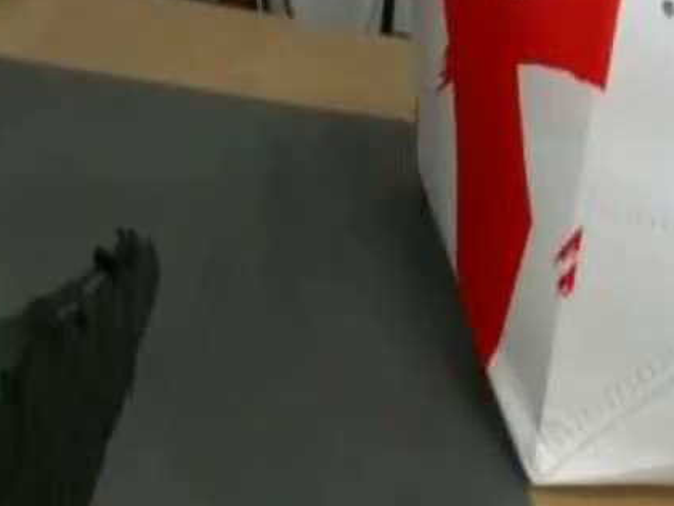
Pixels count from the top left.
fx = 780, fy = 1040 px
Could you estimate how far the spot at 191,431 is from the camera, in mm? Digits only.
352
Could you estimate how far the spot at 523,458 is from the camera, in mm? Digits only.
323
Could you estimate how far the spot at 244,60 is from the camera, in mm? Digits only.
713
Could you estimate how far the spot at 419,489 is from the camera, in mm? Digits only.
330
